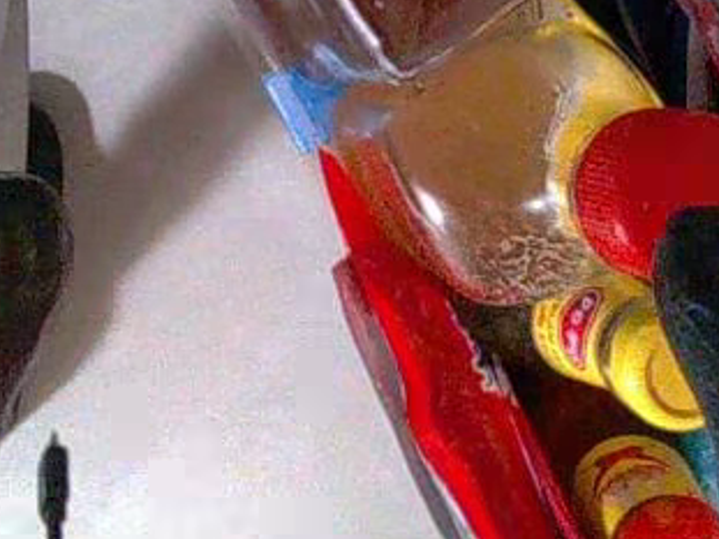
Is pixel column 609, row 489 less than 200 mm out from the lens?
no
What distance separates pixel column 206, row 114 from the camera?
612 mm
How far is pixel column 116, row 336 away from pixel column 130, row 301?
25 mm
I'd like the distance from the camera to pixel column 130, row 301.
630 mm
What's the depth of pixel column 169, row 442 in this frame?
649 mm
